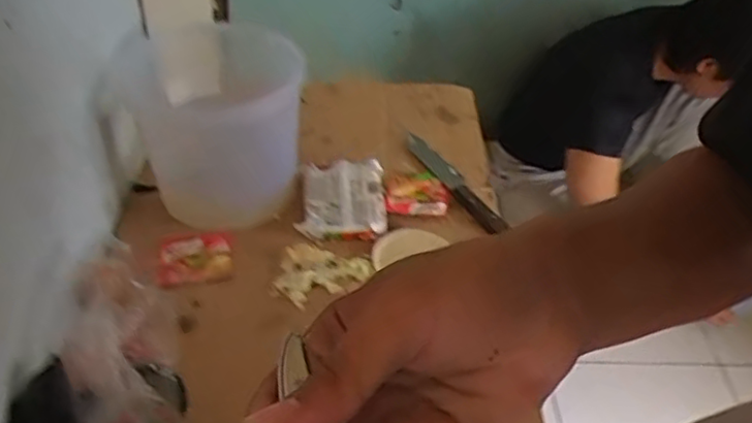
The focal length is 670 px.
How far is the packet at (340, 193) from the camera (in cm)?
84.5
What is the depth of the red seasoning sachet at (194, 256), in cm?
78.5
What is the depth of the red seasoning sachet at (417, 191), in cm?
88.0
